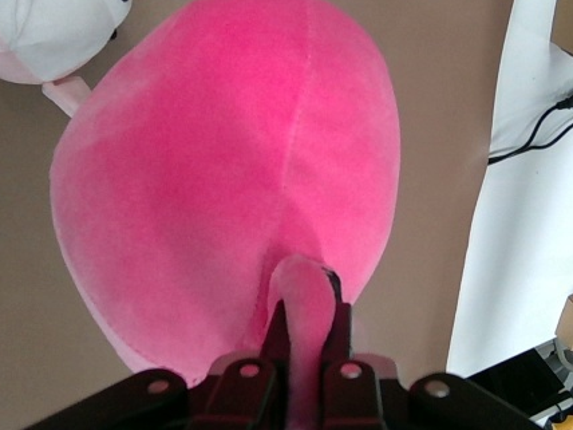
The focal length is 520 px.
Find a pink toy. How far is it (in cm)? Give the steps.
Pixel: (225, 166)
Edge pixels: (53, 158), (378, 259)
Size in pixels = sqrt((378 - 53)^2 + (259 - 158)^2) = 340 px
Actual size: about 13.1 cm
Depth = focal length * actual size / size in pixels = 520 * 13.1 / 340 = 20.0 cm
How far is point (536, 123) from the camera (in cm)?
86.1
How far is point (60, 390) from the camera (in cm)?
73.9
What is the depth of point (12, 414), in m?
0.73
